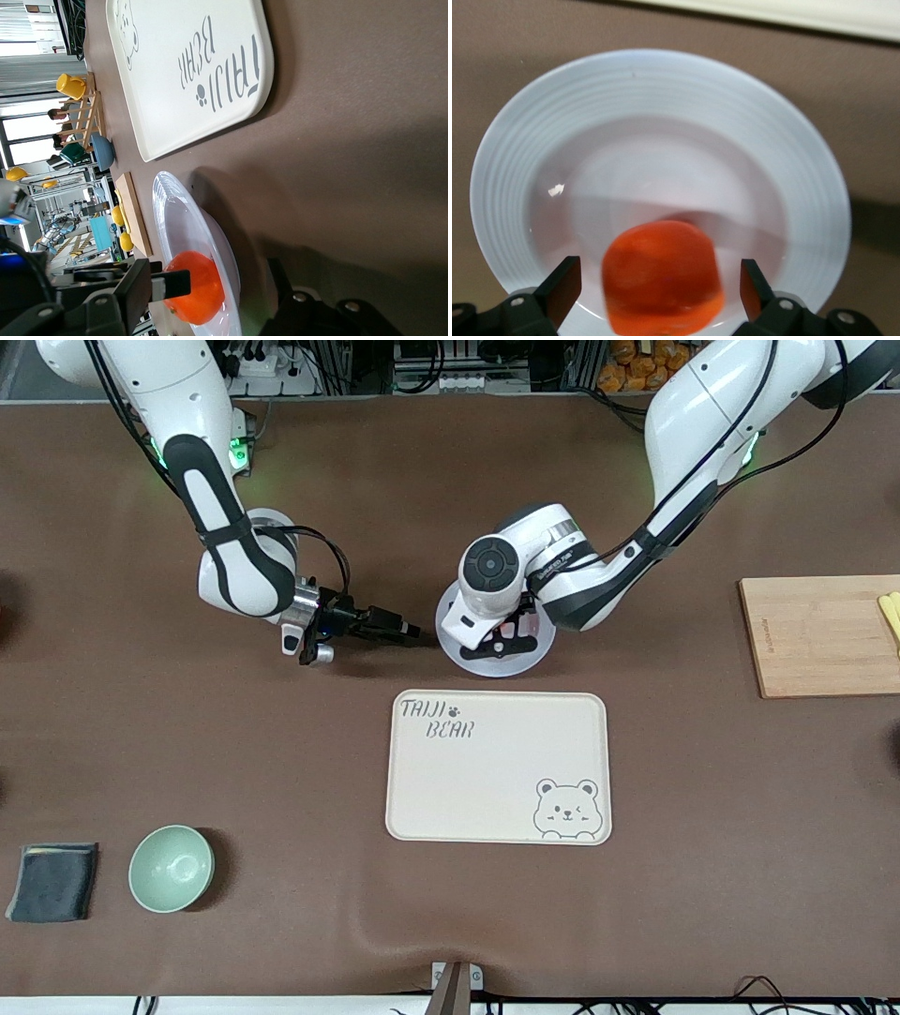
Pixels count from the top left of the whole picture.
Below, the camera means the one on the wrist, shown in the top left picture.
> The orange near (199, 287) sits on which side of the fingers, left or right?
I'm going with left.
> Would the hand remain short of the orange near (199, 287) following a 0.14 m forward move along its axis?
Nope.
